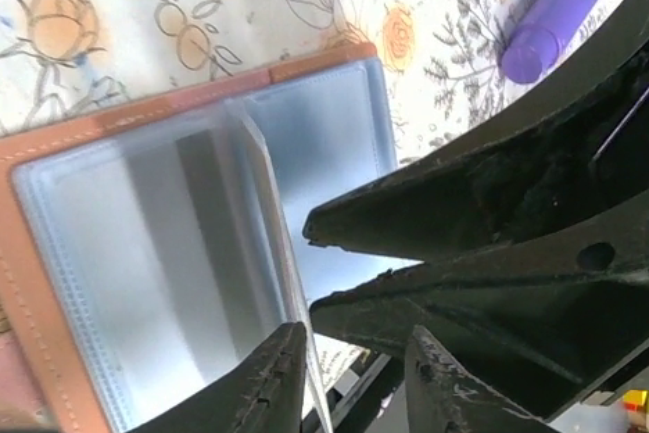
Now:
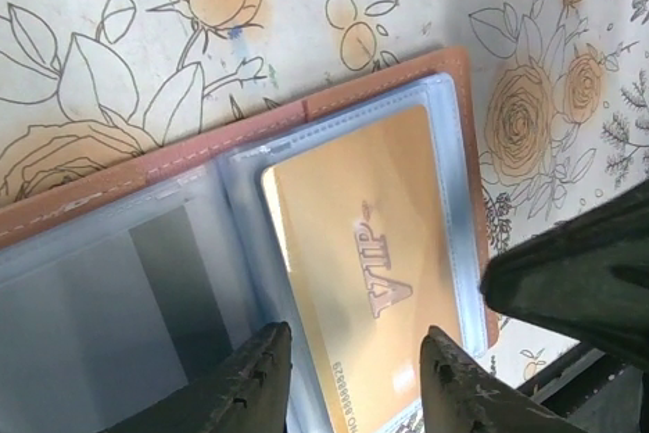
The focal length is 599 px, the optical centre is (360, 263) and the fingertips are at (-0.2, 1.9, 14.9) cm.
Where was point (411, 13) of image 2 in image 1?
[233, 7]
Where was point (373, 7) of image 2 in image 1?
[199, 9]
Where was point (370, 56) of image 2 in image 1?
[206, 53]
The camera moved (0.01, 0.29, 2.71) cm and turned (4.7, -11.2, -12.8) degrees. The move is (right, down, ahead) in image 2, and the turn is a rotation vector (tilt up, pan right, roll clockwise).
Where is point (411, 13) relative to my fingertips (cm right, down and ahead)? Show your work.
Match in image 1: (233, 7)
Lens distortion: small
Without the rotation = (233, 7) rotated by (-4.7, 11.2, 12.8) degrees = (405, 58)
Disparity in y = 58 − 13 = 45 px
Pixels from centre = 58 − 263 = -205 px
Depth = (focal length × move down − pixels from centre × move ahead) / disparity = (599 × 0.29 − (-205) × 2.71) / 45 = (173.71 − (-555.55)) / 45 = 729.26 / 45 = 16.2 cm
Right of the camera = (x − centre x) × depth / focal length = (411 − 360) × 16.2 / 599 = 1.4 cm
Down from the camera = (y − centre y) × depth / focal length = (13 − 263) × 16.2 / 599 = -6.8 cm
Offset = (right, down, depth) − fingertips = (1.4, -6.8, 16.2) − (-0.2, 1.9, 14.9) = (1.6, -8.7, 1.3) cm
Would closing now pinch that exact spot? no
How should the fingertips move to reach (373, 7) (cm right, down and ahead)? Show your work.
Match in image 1: (199, 9)
Lens distortion: small
Without the rotation = (199, 9) rotated by (-4.7, 11.2, 12.8) degrees = (373, 55)
Disparity in y = 55 − 7 = 48 px
Pixels from centre = 55 − 263 = -208 px
Depth = (focal length × move down − pixels from centre × move ahead) / disparity = (599 × 0.29 − (-208) × 2.71) / 48 = (173.71 − (-563.68)) / 48 = 737.39 / 48 = 15.4 cm
Right of the camera = (x − centre x) × depth / focal length = (373 − 360) × 15.4 / 599 = 0.3 cm
Down from the camera = (y − centre y) × depth / focal length = (7 − 263) × 15.4 / 599 = -6.6 cm
Offset = (right, down, depth) − fingertips = (0.3, -6.6, 15.4) − (-0.2, 1.9, 14.9) = (0.5, -8.5, 0.5) cm
Would closing now pinch that exact spot? no
